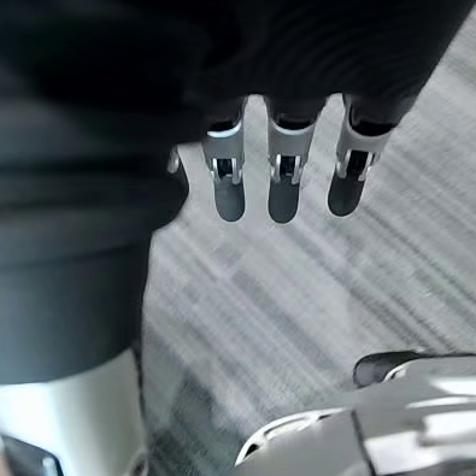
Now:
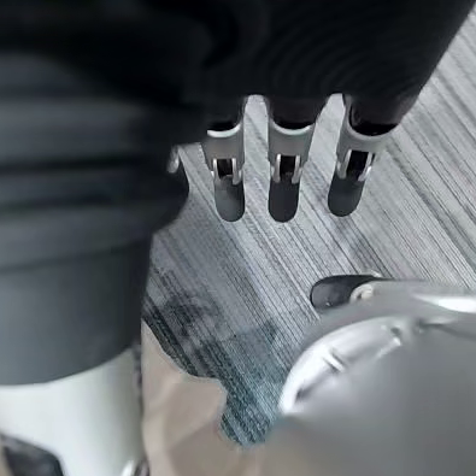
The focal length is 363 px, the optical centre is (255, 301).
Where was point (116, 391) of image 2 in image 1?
on the gripper
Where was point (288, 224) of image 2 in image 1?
[268, 314]
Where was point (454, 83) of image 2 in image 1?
[403, 166]
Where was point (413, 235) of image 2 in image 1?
[390, 310]
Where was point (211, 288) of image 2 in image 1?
[202, 384]
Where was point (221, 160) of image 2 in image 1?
on the gripper
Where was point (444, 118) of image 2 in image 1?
[398, 198]
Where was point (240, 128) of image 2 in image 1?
on the gripper
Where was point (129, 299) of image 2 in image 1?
on the gripper
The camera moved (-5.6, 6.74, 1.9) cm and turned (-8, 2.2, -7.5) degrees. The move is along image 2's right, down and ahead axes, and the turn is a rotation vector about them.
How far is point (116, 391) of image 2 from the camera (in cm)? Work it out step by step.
In image 1: it moves with the camera, so can't triangulate
Estimated depth ≈ 7.6 cm
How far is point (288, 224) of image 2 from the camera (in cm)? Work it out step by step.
In image 1: (268, 314)
Lens distortion: small
With the camera's turn undone = (268, 314) rotated by (8, -2.2, 7.5) degrees = (256, 264)
Disparity in y = 264 - 224 = 40 px
Pixels from centre = 264 - 301 = -37 px
Depth = (focal length · move down - pixels from centre · move ahead) / disparity = (363 · 6.74 - (-37) · 1.9) / 40 = (2446.62 - (-70.3)) / 40 = 2516.92 / 40 = 62.9 cm
